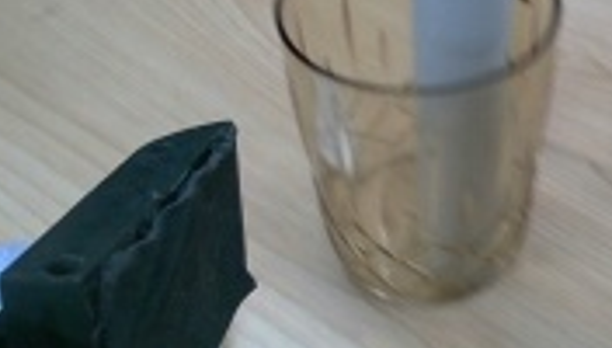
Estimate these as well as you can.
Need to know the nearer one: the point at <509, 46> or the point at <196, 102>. point at <509, 46>
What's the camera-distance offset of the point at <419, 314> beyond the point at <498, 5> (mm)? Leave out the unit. 78
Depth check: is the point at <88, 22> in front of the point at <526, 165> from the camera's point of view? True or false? False.
